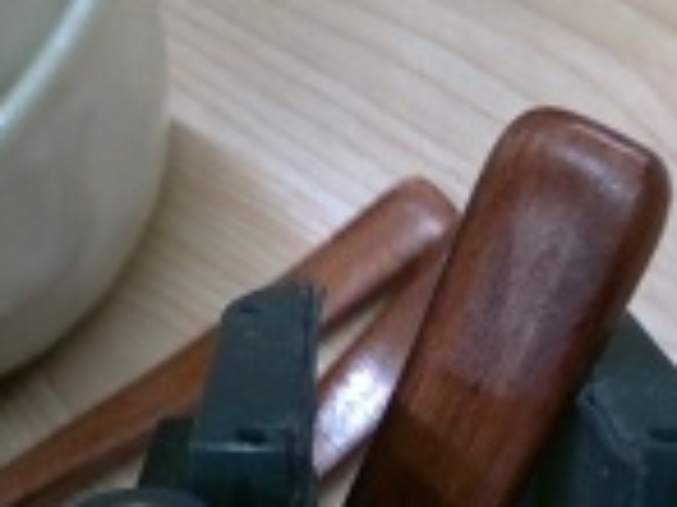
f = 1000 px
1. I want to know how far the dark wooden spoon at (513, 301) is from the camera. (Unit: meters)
0.081 meters
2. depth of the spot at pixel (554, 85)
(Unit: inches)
7.5 inches
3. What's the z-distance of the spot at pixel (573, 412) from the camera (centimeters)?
8.3 centimeters
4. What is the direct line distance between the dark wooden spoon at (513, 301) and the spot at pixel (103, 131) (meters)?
0.087 meters
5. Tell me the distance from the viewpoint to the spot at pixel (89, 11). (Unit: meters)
0.137 meters
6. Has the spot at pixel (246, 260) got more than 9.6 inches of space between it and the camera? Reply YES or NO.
NO
